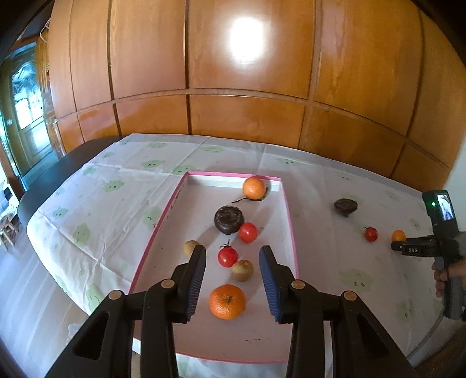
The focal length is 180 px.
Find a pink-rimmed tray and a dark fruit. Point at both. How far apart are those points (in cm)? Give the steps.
Pink-rimmed tray: pixel (251, 338), depth ~ 15.4 cm
Dark fruit: pixel (229, 218), depth ~ 25.6 cm
Difference in the image plane ~ 12.8 cm
Depth difference = 25.6 - 15.4 = 10.2 cm
Distance = sqrt(difference in the image plane**2 + depth difference**2) = sqrt(12.8**2 + 10.2**2) = 16.4 cm
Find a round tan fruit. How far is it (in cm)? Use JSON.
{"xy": [243, 268], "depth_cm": 19.6}
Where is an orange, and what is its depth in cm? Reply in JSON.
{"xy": [227, 301], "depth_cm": 15.6}
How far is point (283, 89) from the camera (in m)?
0.42
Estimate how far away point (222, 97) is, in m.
0.48
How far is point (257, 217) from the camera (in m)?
0.29
